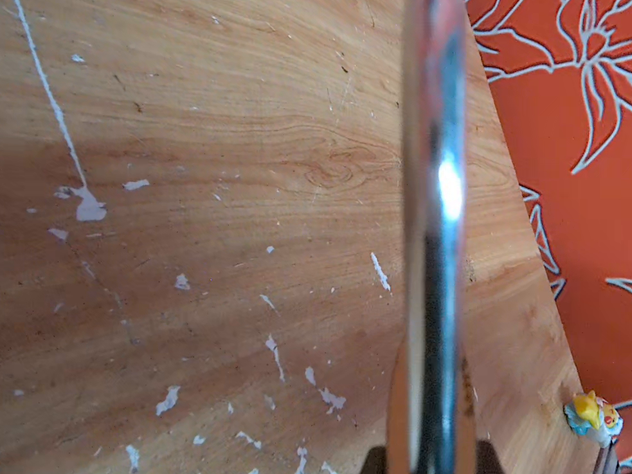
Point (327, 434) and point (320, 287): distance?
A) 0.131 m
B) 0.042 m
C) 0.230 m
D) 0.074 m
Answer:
D
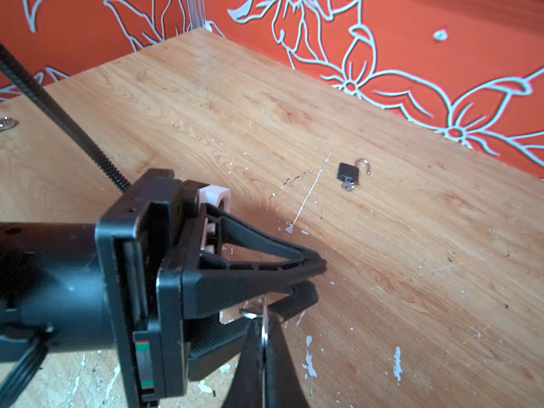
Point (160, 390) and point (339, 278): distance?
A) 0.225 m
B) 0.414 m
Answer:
A
